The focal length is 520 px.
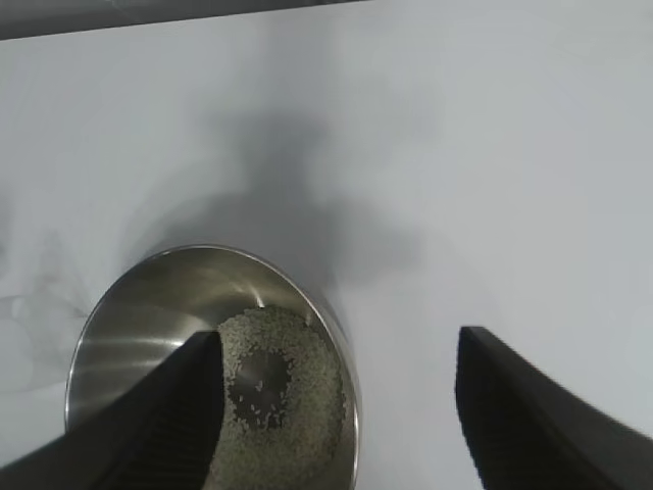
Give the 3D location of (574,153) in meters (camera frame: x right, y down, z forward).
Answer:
(0.149, -0.049, 0.322)

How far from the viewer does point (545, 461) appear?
0.077m

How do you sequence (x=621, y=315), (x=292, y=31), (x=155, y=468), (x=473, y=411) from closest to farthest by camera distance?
(x=155, y=468) → (x=473, y=411) → (x=621, y=315) → (x=292, y=31)

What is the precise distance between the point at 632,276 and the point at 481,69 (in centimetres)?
15.9

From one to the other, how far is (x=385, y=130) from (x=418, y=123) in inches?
0.93

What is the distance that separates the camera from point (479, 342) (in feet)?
0.354

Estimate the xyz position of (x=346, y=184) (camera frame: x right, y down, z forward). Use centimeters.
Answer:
(1.2, -3.5, 36.6)

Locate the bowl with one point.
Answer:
(154, 327)

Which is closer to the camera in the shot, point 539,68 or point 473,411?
point 473,411

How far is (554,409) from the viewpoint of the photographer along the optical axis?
0.272 feet

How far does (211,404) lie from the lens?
0.111 metres

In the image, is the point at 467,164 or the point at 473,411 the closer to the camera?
the point at 473,411

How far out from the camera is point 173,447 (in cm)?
8.9

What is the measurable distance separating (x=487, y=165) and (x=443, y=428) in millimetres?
165

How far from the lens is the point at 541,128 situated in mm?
331

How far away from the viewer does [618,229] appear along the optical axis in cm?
30.5

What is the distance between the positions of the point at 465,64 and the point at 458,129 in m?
0.045

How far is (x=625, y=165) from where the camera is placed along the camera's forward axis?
0.312m
